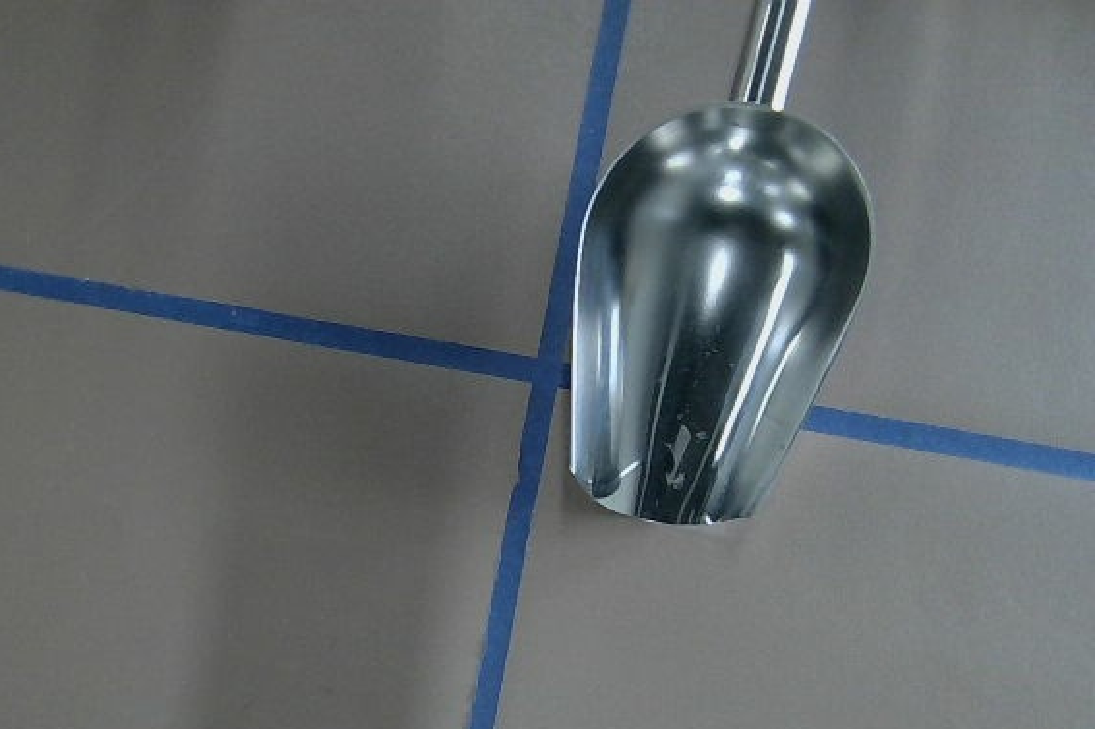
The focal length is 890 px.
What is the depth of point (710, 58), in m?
0.343
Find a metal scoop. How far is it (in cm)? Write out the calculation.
Position in the image: (720, 308)
Opposite edges: (578, 239), (864, 280)
Size in the image = √((864 − 578)² + (280 − 239)²) = 289 px
Physical size ≈ 9.7 cm
Depth = focal length × physical size / size in the image = 890 × 9.7 / 289 = 29.9 cm
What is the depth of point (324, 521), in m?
0.353
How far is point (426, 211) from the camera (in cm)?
35.0
